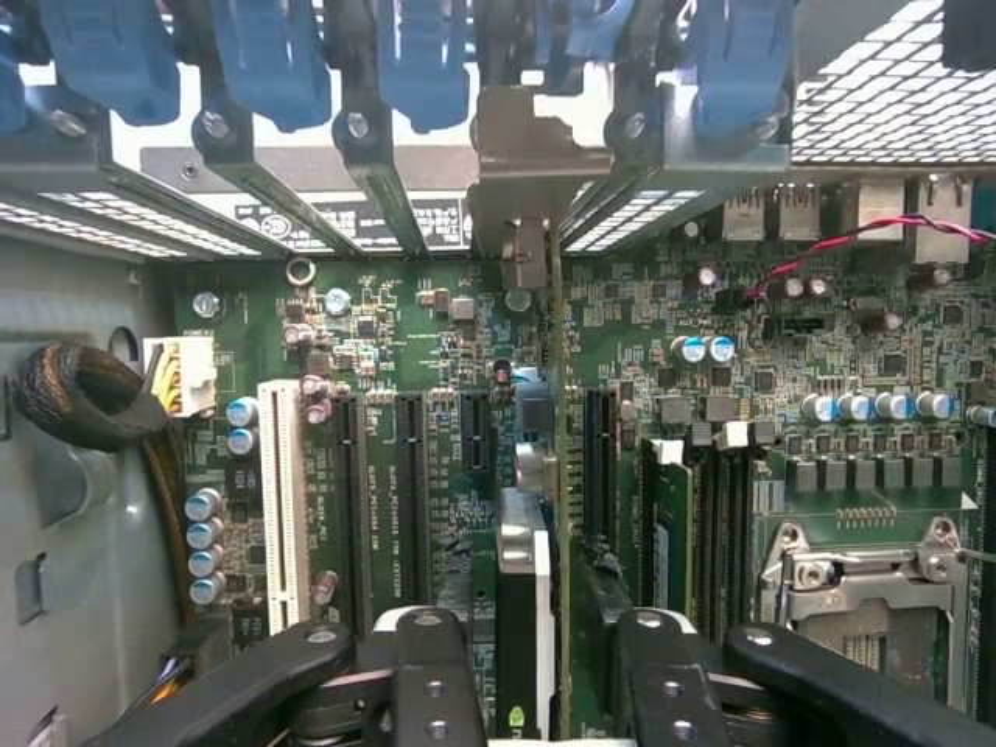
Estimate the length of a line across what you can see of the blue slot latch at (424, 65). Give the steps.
Actual size ≈ 1.1 cm
Edge pixels: (379, 67), (464, 64)
Size in pixels = sqrt((464 - 379)^2 + (67 - 64)^2) = 85 px
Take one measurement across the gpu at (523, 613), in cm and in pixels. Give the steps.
Actual size ≈ 1.3 cm
Edge pixels: (495, 613), (553, 613)
Size in pixels = 553 - 495 = 58 px
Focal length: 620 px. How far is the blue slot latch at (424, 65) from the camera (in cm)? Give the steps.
Distance from the camera = focal length * actual size / size in pixels = 620 * 1.1 / 85 = 8.0 cm
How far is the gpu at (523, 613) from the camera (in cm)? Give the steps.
Distance from the camera = focal length * actual size / size in pixels = 620 * 1.3 / 58 = 13.9 cm
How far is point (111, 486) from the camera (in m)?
0.17
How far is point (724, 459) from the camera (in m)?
0.20
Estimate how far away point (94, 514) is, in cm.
16.3
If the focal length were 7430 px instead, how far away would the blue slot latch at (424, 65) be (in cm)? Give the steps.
Distance from the camera = focal length * actual size / size in pixels = 7430 * 1.1 / 85 = 96.2 cm
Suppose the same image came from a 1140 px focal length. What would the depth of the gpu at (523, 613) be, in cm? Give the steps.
Distance from the camera = focal length * actual size / size in pixels = 1140 * 1.3 / 58 = 25.6 cm
